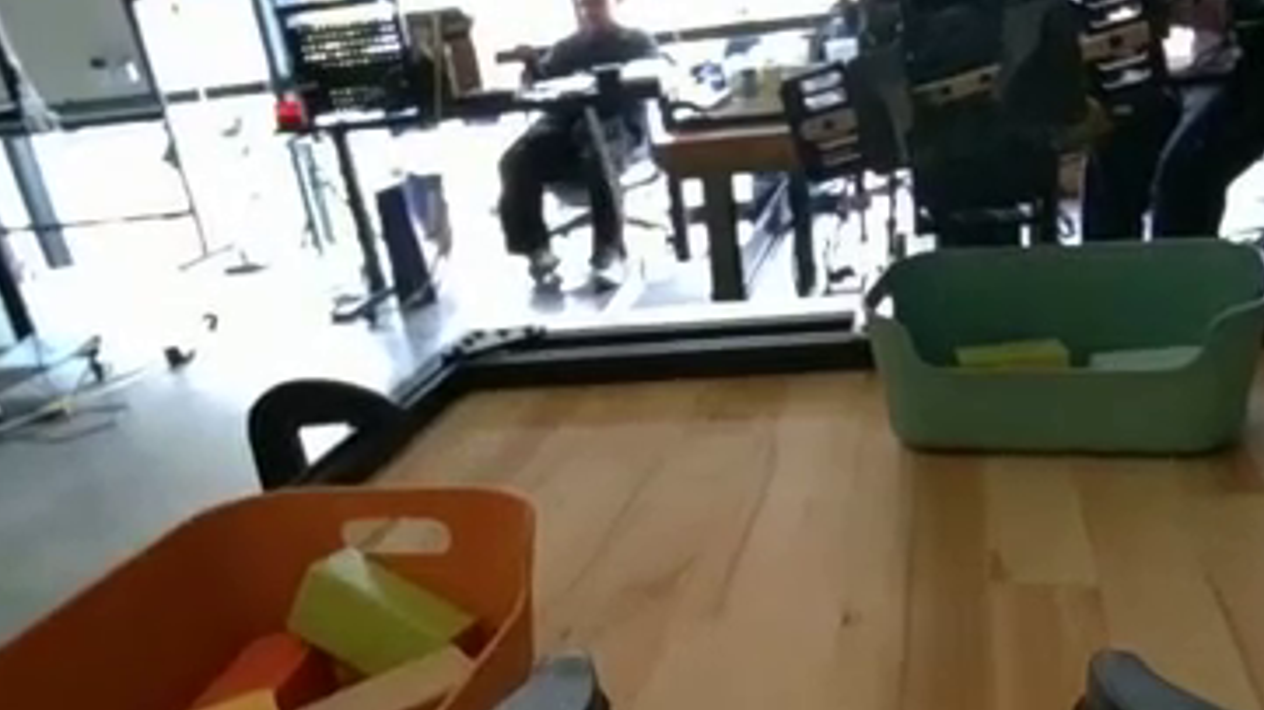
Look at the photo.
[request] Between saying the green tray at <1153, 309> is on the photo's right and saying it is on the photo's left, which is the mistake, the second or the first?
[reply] the second
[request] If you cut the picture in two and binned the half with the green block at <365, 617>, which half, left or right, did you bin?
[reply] left
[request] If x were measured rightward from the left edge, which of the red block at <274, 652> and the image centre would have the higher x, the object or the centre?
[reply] the centre
